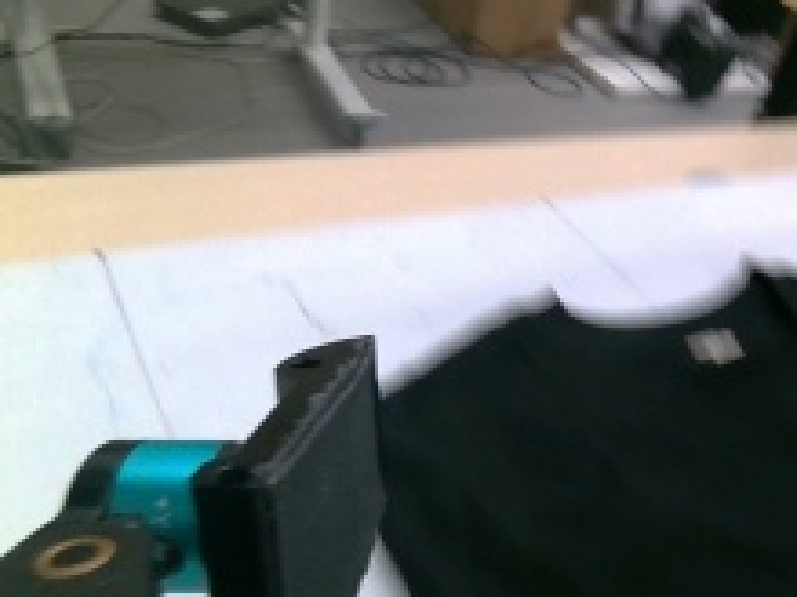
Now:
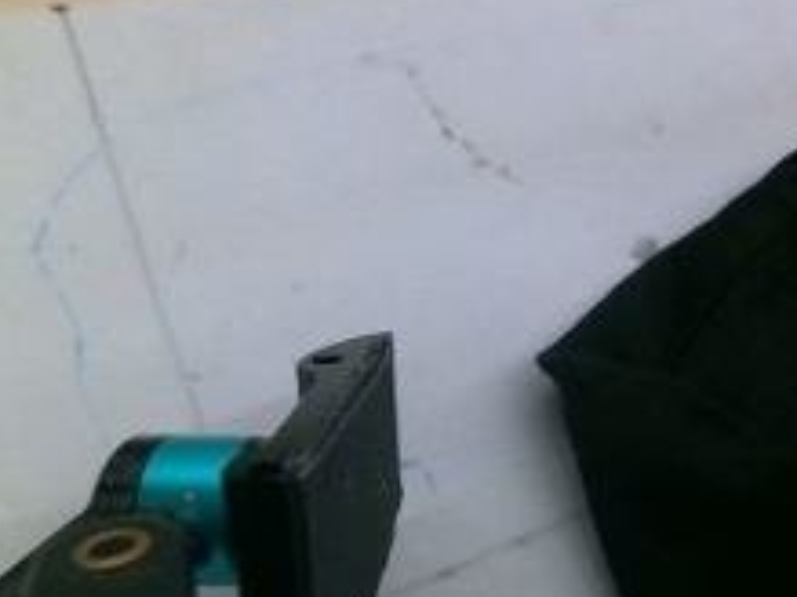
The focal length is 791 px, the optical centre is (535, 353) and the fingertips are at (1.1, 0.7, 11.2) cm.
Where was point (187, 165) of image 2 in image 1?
[168, 330]
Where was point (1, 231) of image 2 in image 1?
[71, 358]
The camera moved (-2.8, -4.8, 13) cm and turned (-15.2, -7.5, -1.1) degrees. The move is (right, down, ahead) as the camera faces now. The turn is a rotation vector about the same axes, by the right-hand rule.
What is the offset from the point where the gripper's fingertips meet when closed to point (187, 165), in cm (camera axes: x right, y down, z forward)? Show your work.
Same point in image 1: (168, 330)
Lens distortion: small
With the camera's turn undone = (168, 330) rotated by (15.2, 7.5, 1.1) degrees = (277, 114)
Disparity in x = 277 − 187 = 90 px
Pixels from centre = 277 − 535 = -258 px
Depth = (focal length × move right − pixels from centre × move ahead) / disparity = (791 × (-2.8) − (-258) × 13) / 90 = (-2214.8 − (-3354)) / 90 = 1139.2 / 90 = 12.7 cm
Right of the camera = (x − centre x) × depth / focal length = (187 − 535) × 12.7 / 791 = -5.6 cm
Down from the camera = (y − centre y) × depth / focal length = (165 − 353) × 12.7 / 791 = -3.0 cm
Offset = (right, down, depth) − fingertips = (-5.6, -3.0, 12.7) − (1.1, 0.7, 11.2) = (-6.7, -3.7, 1.5) cm
Between the fingers? no
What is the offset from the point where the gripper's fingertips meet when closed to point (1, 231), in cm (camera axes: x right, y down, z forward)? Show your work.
Same point in image 1: (71, 358)
Lens distortion: small
With the camera's turn undone = (71, 358) rotated by (15.2, 7.5, 1.1) degrees = (190, 142)
Disparity in x = 190 − 1 = 189 px
Pixels from centre = 190 − 535 = -345 px
Depth = (focal length × move right − pixels from centre × move ahead) / disparity = (791 × (-2.8) − (-345) × 13) / 189 = (-2214.8 − (-4485)) / 189 = 2270.2 / 189 = 12.0 cm
Right of the camera = (x − centre x) × depth / focal length = (1 − 535) × 12.0 / 791 = -8.1 cm
Down from the camera = (y − centre y) × depth / focal length = (231 − 353) × 12.0 / 791 = -1.9 cm
Offset = (right, down, depth) − fingertips = (-8.1, -1.9, 12.0) − (1.1, 0.7, 11.2) = (-9.2, -2.6, 0.8) cm
Between the fingers? no
